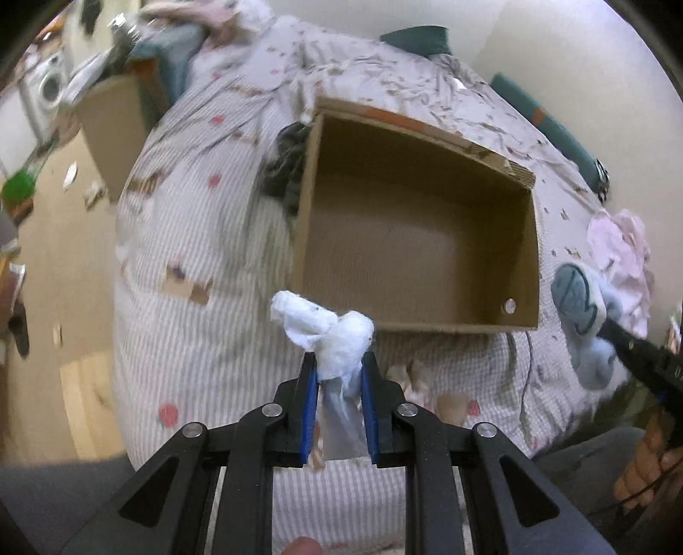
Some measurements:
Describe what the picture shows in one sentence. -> A gripper holds a white piece of fabric in front of an open, empty cardboard box on a rumpled striped bed cover, while a second gripper on the right holds a light blue bundle of fabric.
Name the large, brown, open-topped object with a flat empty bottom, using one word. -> Box
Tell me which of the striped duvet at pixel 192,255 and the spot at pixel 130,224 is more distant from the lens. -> the spot at pixel 130,224
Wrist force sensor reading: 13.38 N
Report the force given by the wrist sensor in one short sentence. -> The wrist force sensor reads 13.38 N.
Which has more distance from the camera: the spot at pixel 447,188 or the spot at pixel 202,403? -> the spot at pixel 447,188
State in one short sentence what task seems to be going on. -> Small fabric items seem to be getting picked up and put into a cardboard box.
